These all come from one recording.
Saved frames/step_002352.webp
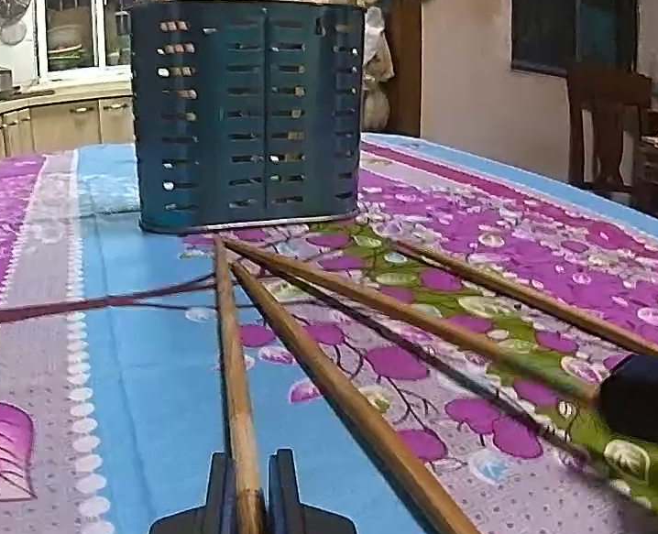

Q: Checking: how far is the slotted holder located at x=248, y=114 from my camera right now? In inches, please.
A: 12.5
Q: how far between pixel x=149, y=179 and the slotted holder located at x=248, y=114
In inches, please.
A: 2.8
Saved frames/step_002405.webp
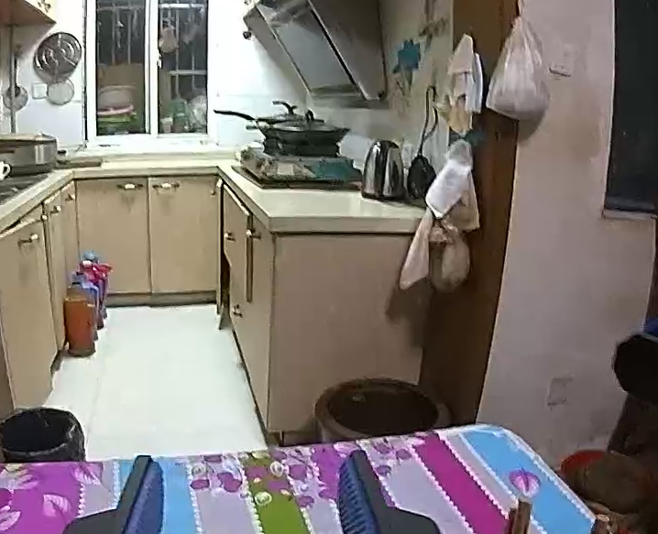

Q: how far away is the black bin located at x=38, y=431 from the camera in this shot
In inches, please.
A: 55.9
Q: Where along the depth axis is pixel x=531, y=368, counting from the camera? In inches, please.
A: 63.7
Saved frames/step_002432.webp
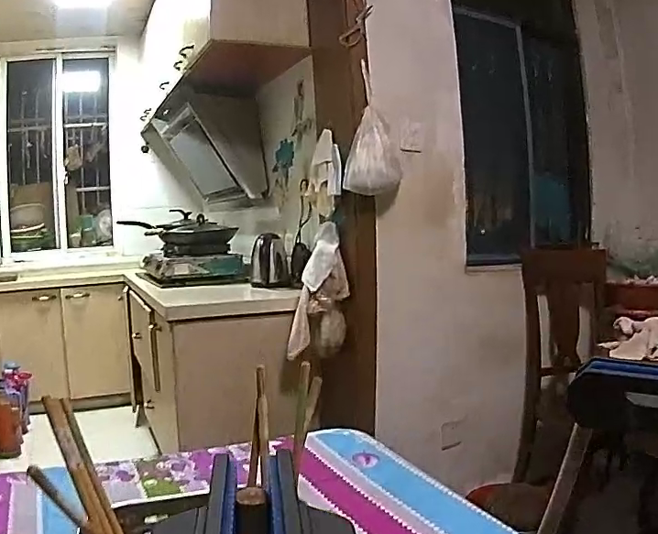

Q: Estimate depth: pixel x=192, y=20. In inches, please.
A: 76.0
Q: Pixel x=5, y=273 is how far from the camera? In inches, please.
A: 114.7
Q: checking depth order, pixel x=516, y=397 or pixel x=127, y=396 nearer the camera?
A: pixel x=516, y=397
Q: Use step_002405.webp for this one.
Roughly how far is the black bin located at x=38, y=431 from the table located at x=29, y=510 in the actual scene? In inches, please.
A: 44.6
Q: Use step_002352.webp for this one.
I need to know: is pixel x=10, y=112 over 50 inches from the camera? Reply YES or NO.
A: YES.
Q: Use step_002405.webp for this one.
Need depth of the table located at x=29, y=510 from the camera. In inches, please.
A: 17.8
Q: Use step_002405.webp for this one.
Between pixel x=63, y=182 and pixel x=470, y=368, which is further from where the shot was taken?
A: pixel x=63, y=182
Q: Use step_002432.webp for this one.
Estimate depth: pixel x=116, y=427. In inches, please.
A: 107.5
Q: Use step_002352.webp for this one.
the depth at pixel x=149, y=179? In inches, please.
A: 12.7
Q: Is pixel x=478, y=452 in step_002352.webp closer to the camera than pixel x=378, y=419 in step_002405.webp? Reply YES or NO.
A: YES.
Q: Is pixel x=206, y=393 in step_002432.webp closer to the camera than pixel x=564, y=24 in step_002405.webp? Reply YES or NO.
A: NO.
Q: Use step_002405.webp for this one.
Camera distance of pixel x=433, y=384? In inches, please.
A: 70.7
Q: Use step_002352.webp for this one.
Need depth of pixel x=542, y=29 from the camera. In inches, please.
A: 71.6
